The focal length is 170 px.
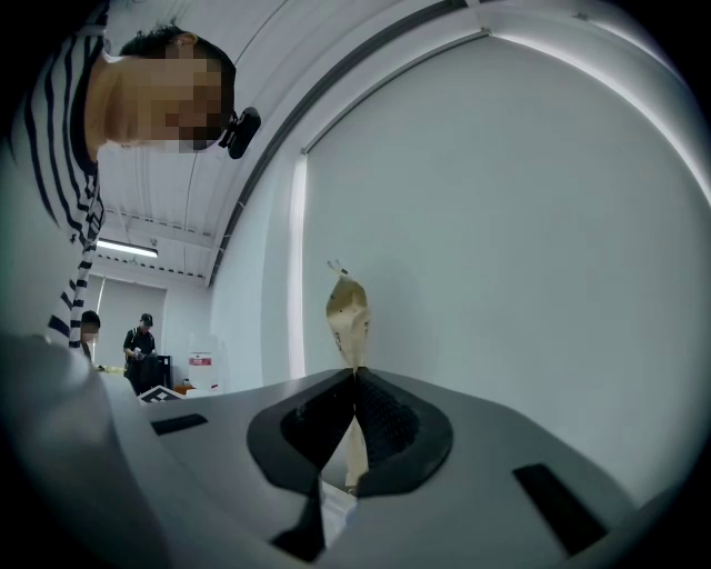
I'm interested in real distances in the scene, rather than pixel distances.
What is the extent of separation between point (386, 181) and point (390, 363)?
53.6 cm

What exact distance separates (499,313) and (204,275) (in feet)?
13.52

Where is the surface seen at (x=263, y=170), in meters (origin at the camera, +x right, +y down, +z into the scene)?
(-0.862, -1.039, 1.250)

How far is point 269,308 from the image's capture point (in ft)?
1.89

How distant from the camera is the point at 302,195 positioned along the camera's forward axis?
34.25 inches

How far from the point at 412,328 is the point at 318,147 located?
4.046ft

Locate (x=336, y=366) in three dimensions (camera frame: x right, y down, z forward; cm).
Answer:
(-6.6, 25.2, 47.9)

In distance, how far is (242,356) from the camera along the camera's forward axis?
65.1 cm

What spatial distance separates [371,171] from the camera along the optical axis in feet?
1.79

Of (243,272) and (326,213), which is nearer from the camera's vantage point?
(326,213)

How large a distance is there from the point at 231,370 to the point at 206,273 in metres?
2.85

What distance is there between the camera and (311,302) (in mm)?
618

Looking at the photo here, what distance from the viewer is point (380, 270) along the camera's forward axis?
0.44 metres

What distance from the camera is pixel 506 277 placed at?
10.08 inches

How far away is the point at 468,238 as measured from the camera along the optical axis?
0.31 metres

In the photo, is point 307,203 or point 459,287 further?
point 307,203

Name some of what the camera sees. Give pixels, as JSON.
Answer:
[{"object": "bag", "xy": [347, 315]}]

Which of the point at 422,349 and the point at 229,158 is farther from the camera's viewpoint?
the point at 229,158
